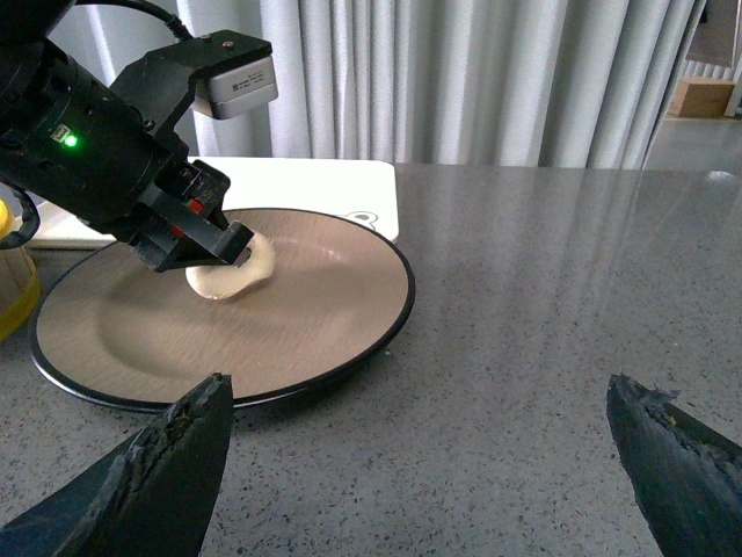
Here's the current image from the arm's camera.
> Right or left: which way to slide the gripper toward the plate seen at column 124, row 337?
left
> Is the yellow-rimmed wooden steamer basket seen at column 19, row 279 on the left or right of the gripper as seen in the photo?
left
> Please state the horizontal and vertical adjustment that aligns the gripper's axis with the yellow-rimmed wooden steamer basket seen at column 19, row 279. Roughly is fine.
left 26cm, down 9cm
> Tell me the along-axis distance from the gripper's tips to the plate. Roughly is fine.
14cm
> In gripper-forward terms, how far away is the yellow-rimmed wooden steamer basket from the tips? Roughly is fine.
21cm
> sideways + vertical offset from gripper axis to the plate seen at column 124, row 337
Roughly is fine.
left 15cm, down 9cm
